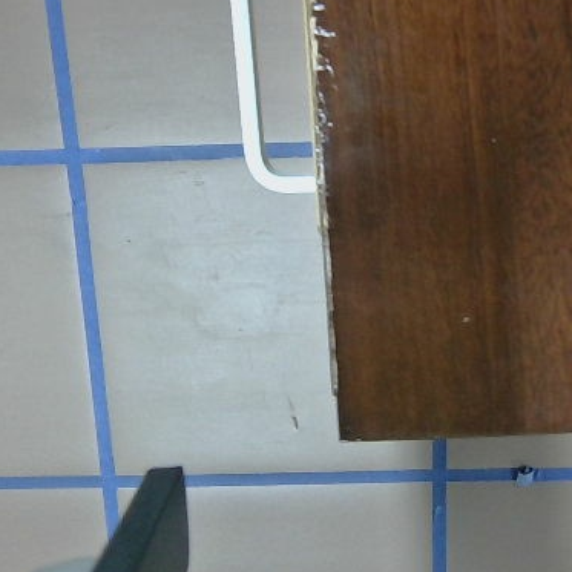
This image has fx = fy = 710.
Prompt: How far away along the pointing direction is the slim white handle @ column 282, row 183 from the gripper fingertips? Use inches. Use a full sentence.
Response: The fingertips would draw level with the slim white handle @ column 282, row 183 after a forward move of 6.4 in.

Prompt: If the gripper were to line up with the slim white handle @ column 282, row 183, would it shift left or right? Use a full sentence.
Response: Relative to my fingers, the slim white handle @ column 282, row 183 is on my left.

